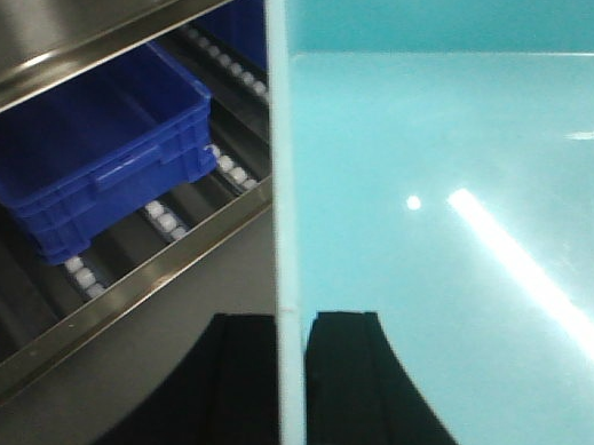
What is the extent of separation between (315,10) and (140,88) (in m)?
0.829

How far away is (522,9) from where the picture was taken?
227 mm

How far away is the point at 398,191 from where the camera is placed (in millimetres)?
212

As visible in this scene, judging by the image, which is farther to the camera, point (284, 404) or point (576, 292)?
point (576, 292)

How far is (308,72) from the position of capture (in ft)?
0.765

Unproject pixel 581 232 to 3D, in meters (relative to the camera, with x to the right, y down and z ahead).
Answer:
(0.104, 0.004, 0.210)

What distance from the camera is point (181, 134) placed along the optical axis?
894mm

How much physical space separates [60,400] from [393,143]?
1052 millimetres

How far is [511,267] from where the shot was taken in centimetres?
20.2

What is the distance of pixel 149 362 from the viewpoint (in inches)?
44.17

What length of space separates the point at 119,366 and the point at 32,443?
0.626 ft

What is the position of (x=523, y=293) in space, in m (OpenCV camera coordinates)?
(0.077, 0.024, 0.198)

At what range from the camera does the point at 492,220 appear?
0.687 feet

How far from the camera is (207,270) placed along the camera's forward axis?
1.196 meters

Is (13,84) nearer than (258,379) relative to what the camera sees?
No

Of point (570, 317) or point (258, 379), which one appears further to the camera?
point (570, 317)

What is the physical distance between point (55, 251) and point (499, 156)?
28.83 inches

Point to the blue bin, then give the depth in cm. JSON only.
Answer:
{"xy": [481, 224], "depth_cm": 20.8}
